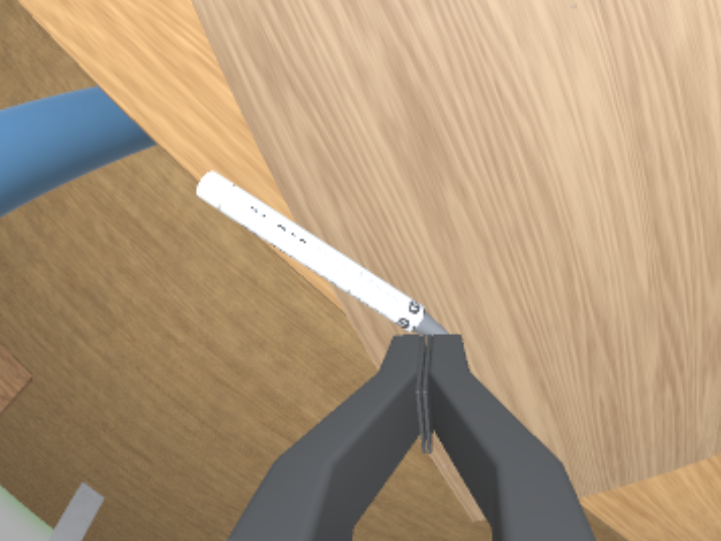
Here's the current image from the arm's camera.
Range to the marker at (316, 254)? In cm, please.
15.9 centimeters.

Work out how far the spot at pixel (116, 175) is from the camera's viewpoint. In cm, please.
106.4 centimeters.

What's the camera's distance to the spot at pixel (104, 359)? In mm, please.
1403 millimeters.

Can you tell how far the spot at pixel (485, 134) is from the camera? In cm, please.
13.9 centimeters.

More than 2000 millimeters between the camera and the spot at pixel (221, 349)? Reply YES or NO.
NO.

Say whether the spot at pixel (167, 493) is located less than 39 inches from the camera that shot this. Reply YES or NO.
NO.

